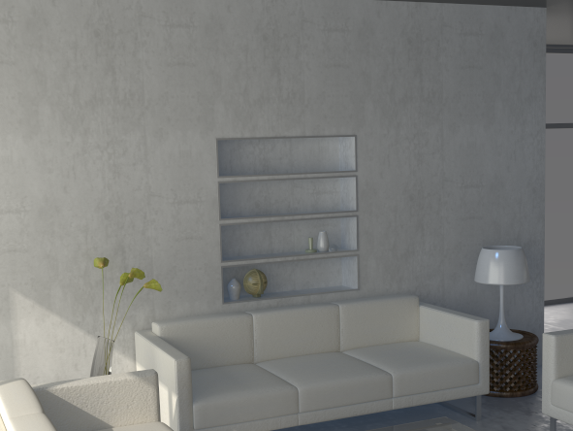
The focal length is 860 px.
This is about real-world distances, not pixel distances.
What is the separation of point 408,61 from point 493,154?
898mm

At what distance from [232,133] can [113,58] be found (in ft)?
2.64

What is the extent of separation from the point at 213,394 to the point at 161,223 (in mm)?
1134

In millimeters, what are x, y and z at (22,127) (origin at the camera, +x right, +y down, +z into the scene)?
(-1414, -469, 4614)

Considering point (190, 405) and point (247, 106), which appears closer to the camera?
point (190, 405)

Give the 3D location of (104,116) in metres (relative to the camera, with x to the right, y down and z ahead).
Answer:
(-1.01, -0.54, 4.79)

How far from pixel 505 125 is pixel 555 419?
220 centimetres

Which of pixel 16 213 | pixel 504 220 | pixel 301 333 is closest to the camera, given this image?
pixel 16 213

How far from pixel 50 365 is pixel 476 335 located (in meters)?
2.41

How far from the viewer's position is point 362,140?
5463mm

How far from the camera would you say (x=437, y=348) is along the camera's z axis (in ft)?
17.0

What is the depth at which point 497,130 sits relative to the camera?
5.88 meters

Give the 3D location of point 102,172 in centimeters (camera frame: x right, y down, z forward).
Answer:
(-103, -24, 480)

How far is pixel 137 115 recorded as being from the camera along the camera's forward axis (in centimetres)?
486

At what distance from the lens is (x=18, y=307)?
465 cm

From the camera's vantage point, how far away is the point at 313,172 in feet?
17.5

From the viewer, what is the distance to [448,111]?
18.7 ft

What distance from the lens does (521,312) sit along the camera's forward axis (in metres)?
6.06

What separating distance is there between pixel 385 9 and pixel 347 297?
1827mm

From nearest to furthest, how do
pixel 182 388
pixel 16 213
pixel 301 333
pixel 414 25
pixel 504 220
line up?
1. pixel 182 388
2. pixel 16 213
3. pixel 301 333
4. pixel 414 25
5. pixel 504 220

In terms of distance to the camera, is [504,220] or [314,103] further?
[504,220]

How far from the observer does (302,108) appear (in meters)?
5.28

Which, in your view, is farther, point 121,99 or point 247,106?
point 247,106
